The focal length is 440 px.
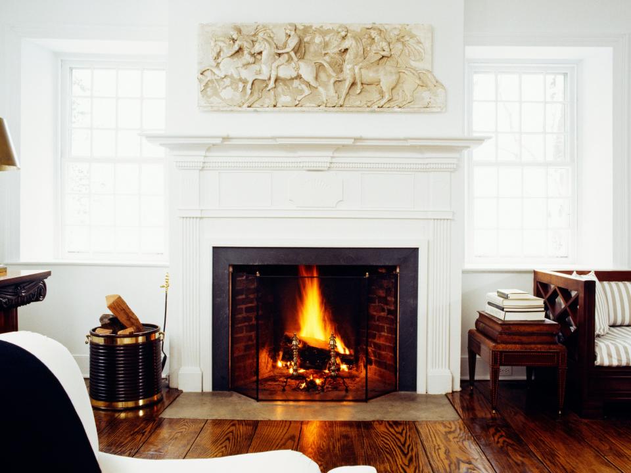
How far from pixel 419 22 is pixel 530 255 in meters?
2.16

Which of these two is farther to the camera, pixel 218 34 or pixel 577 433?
pixel 218 34

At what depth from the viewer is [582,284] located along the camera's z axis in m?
2.75

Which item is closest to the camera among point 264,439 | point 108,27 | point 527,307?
point 264,439

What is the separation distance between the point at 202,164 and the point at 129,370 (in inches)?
57.6

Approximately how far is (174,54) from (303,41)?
3.09ft

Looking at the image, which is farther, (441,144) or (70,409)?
(441,144)

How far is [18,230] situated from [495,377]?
12.1 feet

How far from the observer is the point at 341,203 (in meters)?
3.19

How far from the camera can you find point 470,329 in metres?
3.38

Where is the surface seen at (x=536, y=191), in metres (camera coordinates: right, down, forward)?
(1.95, -0.40, 3.90)

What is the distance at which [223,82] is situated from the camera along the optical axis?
3.19m

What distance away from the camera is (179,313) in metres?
3.19

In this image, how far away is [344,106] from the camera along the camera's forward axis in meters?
3.20

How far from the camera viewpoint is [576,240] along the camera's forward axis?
386cm

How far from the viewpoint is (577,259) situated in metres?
3.85

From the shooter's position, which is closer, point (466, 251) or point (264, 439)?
point (264, 439)

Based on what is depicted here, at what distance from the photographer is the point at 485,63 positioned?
3846 mm

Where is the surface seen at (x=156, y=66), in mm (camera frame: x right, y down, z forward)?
(-1374, -1465, 3824)

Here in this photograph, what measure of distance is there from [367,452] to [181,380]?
152 cm

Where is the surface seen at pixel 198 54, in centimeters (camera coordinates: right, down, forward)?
(-84, -131, 319)

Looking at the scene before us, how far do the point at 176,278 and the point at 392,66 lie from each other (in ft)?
7.15

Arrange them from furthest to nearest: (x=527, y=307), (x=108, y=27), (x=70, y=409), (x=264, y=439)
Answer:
(x=108, y=27), (x=527, y=307), (x=264, y=439), (x=70, y=409)
